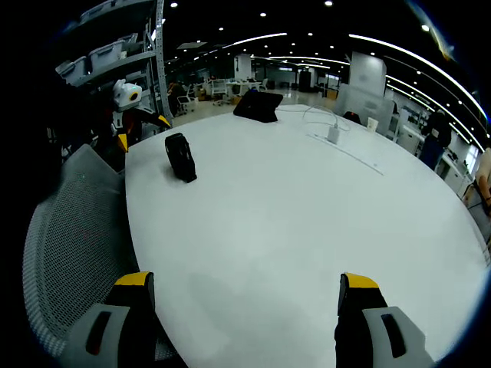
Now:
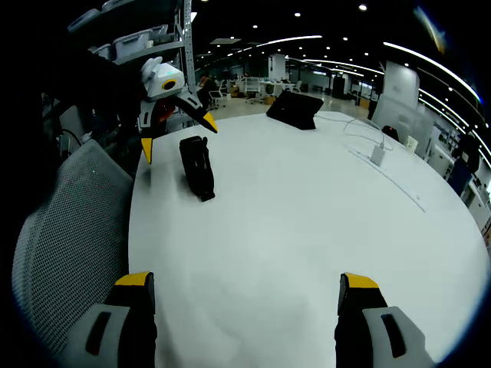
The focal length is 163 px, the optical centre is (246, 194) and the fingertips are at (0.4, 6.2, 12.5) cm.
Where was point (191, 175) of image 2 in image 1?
[177, 163]
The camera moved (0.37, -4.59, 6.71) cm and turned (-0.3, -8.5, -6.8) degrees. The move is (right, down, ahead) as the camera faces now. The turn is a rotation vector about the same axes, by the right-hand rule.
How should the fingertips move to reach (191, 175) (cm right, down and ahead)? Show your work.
Match in image 1: (177, 163)
Lens distortion: too large to triangulate
Depth: about 25.4 cm
Right of the camera: about -9.1 cm
Down from the camera: about -3.2 cm
Offset = (right, down, depth) - fingertips = (-9.1, -3.2, 25.4) - (0.4, 6.2, 12.5) = (-9.5, -9.4, 12.9) cm
Between the fingers? no
